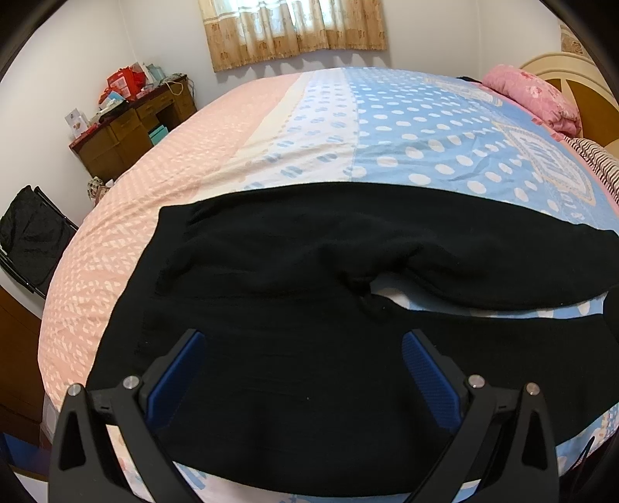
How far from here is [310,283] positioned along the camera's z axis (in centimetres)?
17.5

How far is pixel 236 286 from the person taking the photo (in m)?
0.189

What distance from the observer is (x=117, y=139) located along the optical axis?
1102 mm

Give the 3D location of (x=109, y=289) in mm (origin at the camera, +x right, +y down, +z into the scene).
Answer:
(-240, 32, 223)

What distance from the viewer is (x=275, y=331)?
16.5cm

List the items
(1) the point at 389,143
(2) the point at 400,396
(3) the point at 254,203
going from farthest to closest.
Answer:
(1) the point at 389,143, (3) the point at 254,203, (2) the point at 400,396

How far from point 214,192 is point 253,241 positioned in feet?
0.486

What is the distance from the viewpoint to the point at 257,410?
134mm

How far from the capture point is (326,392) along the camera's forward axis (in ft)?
0.450

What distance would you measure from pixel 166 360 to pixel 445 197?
0.305 m

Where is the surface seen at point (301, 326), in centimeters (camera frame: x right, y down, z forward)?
(0.0, 4.5, 16.6)

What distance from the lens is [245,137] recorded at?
42.8 centimetres

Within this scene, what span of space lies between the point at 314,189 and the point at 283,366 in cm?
20.5

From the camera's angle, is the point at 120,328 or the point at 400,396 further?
the point at 120,328

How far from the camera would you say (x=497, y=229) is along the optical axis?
20.0 centimetres

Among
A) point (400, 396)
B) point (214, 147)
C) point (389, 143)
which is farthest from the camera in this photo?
point (214, 147)

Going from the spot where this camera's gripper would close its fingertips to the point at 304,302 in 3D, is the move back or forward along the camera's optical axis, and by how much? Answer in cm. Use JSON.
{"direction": "forward", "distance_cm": 4.2}

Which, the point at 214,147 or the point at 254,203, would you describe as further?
the point at 214,147

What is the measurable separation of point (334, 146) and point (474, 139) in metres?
0.292

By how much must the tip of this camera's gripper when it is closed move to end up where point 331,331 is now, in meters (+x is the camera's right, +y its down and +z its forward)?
(0.021, 0.012, 0.030)

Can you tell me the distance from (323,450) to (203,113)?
0.970 metres

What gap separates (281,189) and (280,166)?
2.74 inches

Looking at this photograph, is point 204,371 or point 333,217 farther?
point 333,217

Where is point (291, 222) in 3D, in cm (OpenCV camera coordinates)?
(-1.1, -4.2, 23.7)

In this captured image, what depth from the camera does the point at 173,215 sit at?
0.907 feet

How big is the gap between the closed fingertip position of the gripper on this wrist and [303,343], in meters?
0.034

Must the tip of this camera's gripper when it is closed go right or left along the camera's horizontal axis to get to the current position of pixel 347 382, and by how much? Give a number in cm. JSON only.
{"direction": "right", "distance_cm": 3.0}
